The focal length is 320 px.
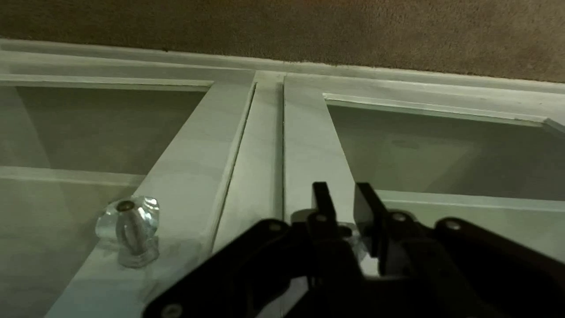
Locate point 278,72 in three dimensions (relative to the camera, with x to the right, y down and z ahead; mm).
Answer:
(-12, -164, 595)

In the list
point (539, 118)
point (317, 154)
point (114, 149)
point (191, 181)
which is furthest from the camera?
point (114, 149)

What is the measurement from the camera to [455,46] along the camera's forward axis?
24.91 inches

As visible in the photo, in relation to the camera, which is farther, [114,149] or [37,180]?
[114,149]

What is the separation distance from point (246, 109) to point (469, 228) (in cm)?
33.0

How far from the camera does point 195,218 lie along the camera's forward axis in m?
0.206

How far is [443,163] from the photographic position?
621 mm

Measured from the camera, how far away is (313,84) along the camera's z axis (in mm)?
520

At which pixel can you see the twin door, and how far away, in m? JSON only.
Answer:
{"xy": [189, 176], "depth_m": 0.250}

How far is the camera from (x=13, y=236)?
13.41 inches

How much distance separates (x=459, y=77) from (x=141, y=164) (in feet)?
2.165

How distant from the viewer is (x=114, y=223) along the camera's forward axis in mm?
152

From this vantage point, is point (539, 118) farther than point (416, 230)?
Yes

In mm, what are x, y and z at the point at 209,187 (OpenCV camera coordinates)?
(-55, 20, 240)

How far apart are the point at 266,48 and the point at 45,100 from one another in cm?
39.7

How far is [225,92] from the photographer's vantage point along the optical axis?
0.448 m

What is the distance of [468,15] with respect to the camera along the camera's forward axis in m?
0.607

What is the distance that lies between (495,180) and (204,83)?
567 millimetres

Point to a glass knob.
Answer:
(357,247)
